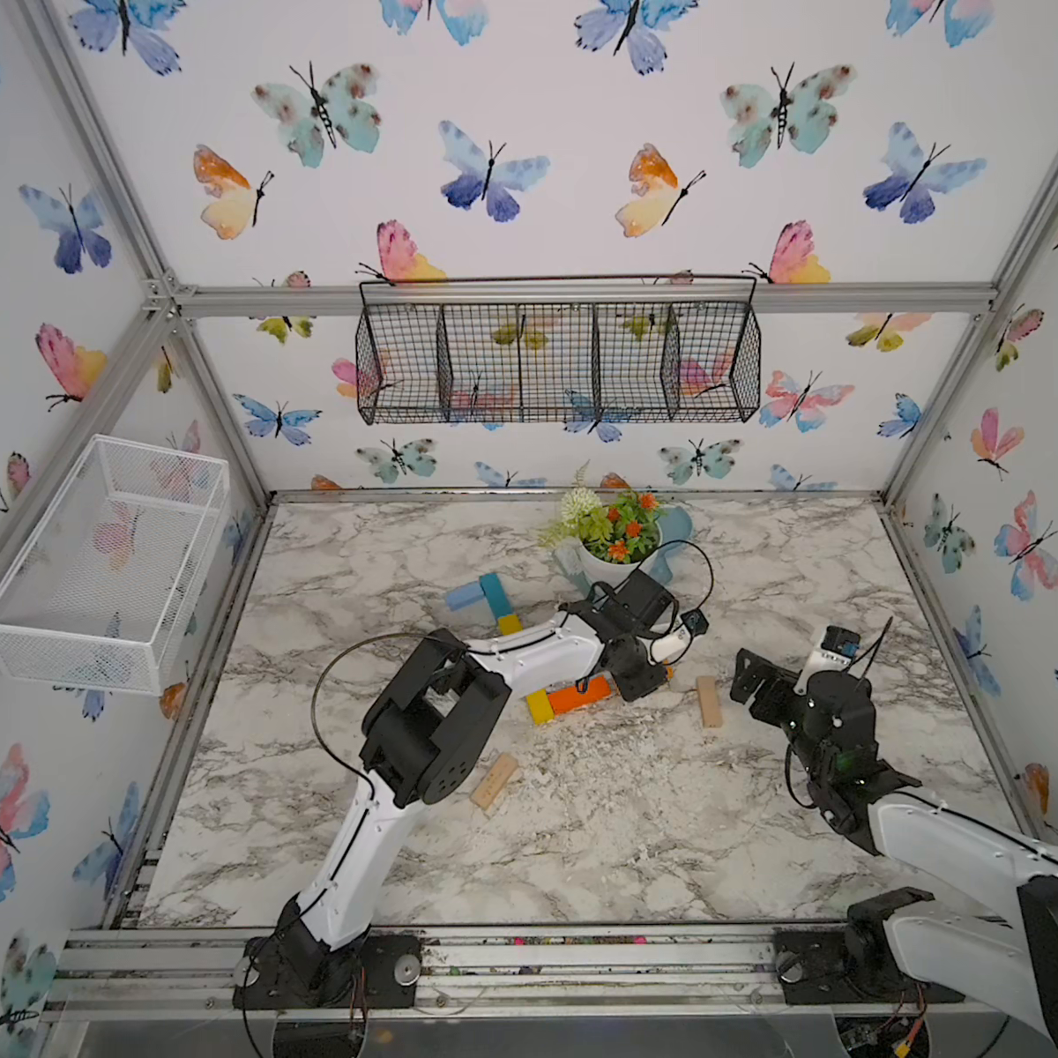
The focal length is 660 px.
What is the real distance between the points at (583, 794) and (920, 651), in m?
0.574
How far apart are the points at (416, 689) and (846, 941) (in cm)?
52.4
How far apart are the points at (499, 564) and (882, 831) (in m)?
0.701
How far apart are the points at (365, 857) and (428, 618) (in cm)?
49.8
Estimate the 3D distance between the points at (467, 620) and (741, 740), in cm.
44.9
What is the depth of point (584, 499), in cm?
98.6
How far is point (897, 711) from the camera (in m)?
0.969
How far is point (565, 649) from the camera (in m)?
0.676
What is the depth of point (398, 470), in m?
1.247
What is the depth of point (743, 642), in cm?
103.5
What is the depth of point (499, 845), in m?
0.847
